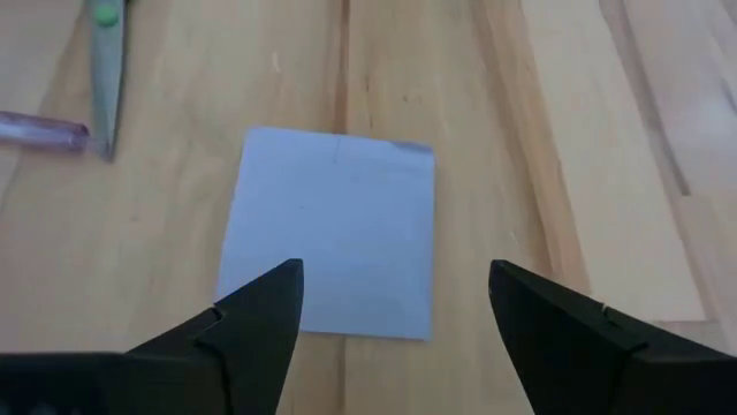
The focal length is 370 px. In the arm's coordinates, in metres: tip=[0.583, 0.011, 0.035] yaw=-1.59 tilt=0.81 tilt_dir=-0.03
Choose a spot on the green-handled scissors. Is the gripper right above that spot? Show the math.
Green-handled scissors: at (104, 91)
Where the gripper would land: (392, 299)
Error right in the image ≈ -0.135 m
Error up in the image ≈ 0.096 m
Image right, in the arm's axes = (cos(yaw), sin(yaw)) = (cos(-1.59), sin(-1.59)) = (-0.019, -1.000)
Image up, in the arm's axes = (-sin(yaw), cos(yaw)) = (1.000, -0.019)
Move = error right × image right + error up × image up = -0.135 × (-0.019, -1.000) + 0.096 × (1.000, -0.019) = (0.099, 0.133) m
New position = tip + move = (0.583, 0.011) + (0.099, 0.133) = (0.682, 0.144) m
Distance to move = √(0.099² + 0.133²) = 0.166 m
Lined up (within 0.02 m)? 0.166 ≥ 0.02, so no
